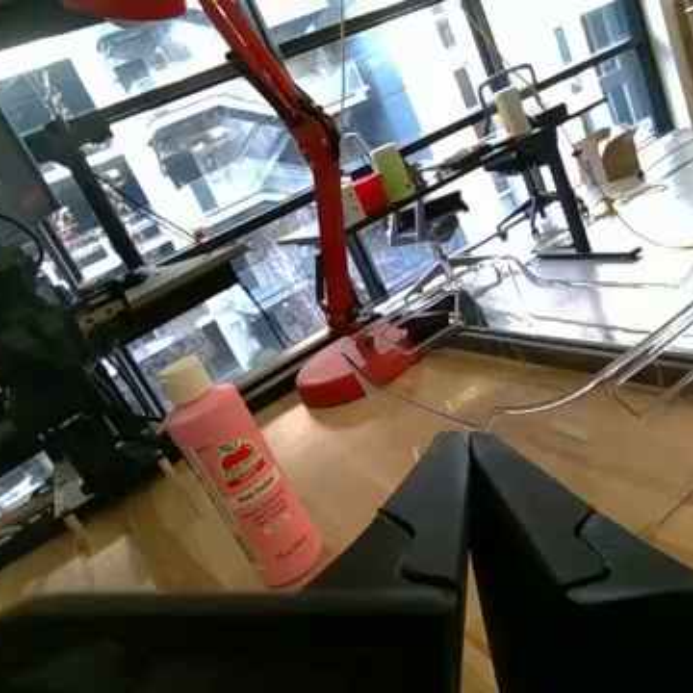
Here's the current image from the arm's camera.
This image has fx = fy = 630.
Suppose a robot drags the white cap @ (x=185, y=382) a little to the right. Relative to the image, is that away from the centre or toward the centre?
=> toward the centre
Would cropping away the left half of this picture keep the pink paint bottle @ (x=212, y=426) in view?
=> no
